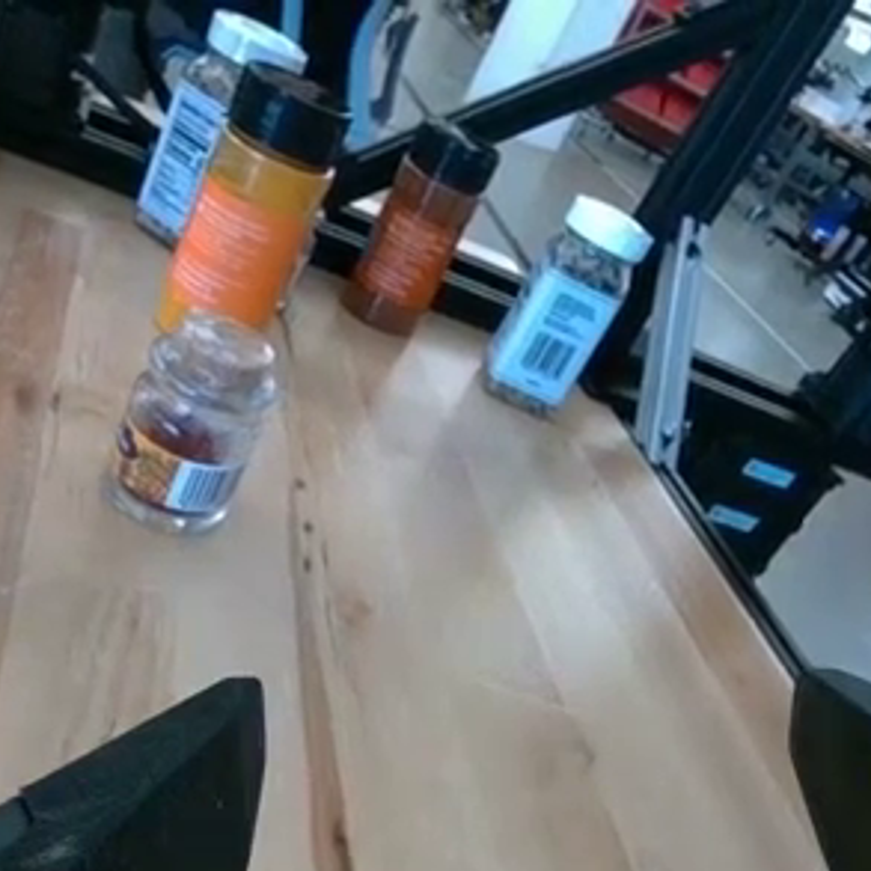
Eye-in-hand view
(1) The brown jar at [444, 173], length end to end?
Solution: about 104 mm
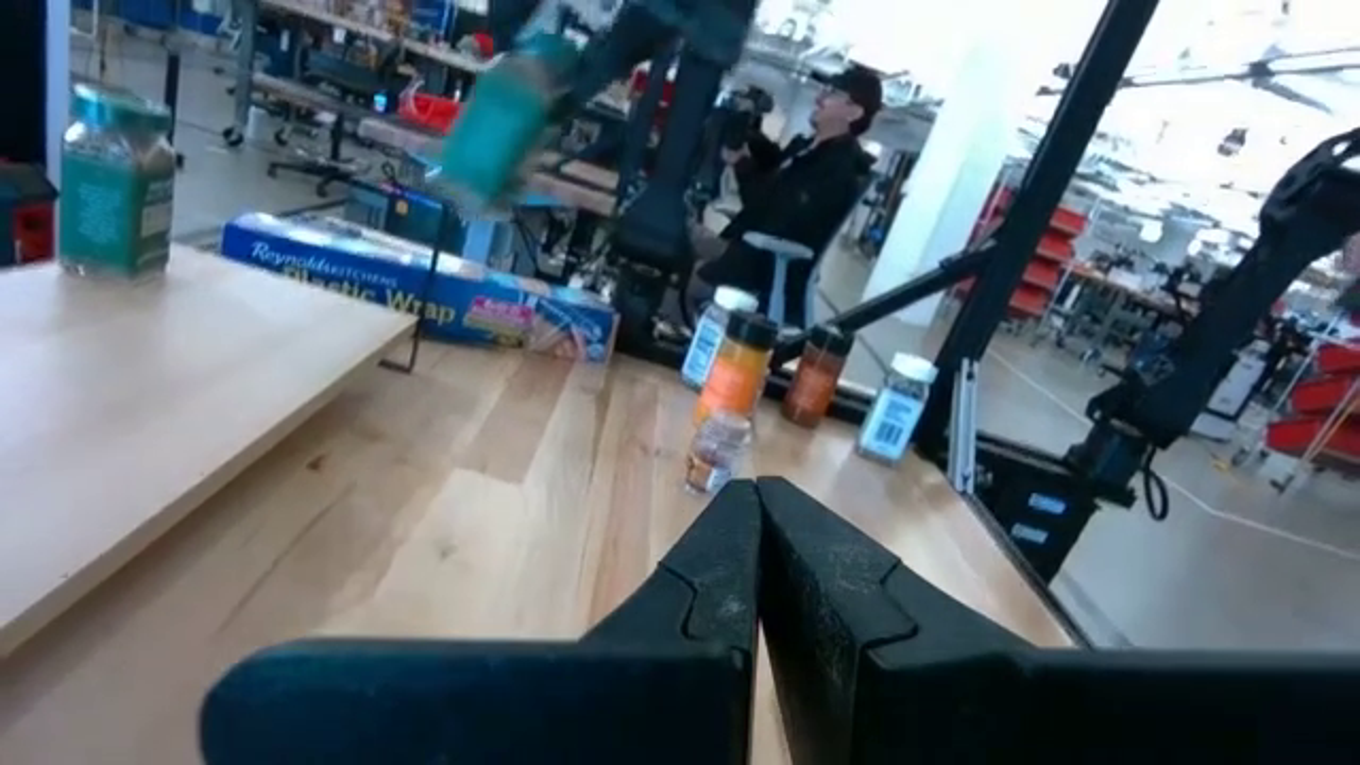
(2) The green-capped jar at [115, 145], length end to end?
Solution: about 107 mm
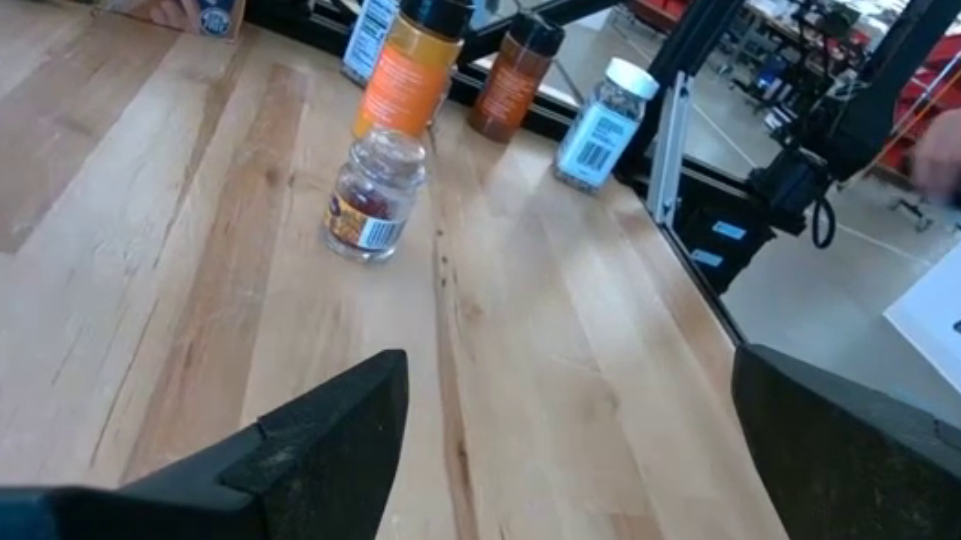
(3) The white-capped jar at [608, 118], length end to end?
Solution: about 108 mm
